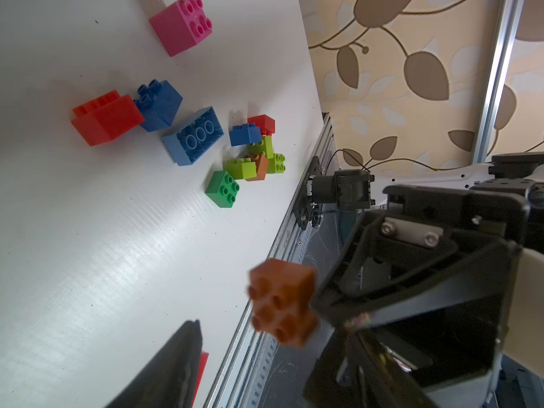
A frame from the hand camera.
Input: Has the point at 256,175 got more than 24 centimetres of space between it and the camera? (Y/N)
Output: Y.
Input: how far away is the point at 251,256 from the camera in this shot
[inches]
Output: 14 inches.
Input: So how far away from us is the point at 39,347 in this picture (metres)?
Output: 0.15 metres.
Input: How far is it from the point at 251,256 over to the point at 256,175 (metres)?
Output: 0.12 metres.
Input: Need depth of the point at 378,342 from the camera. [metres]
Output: 0.08 metres.
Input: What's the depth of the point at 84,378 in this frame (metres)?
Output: 0.17 metres.
